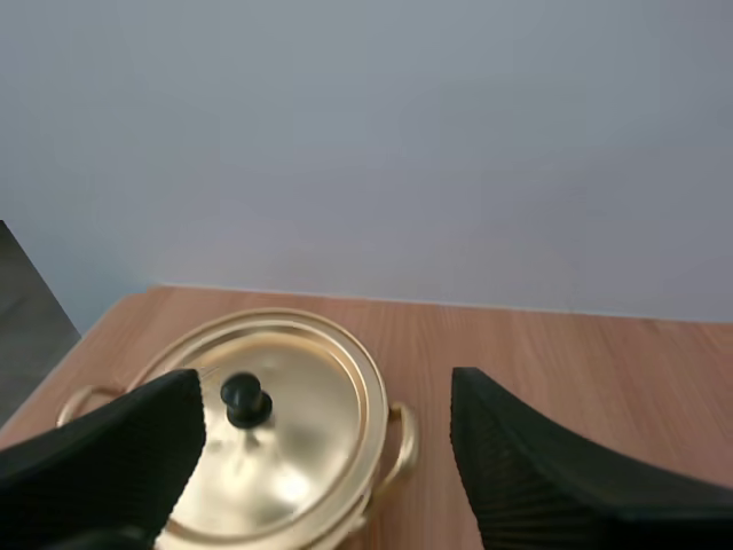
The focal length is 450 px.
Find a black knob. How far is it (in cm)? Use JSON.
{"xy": [246, 399], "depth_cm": 24.6}
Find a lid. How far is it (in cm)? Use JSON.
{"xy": [304, 448], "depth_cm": 25.1}
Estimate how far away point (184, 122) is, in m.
0.37
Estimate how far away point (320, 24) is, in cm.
31.0
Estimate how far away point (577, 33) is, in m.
0.30
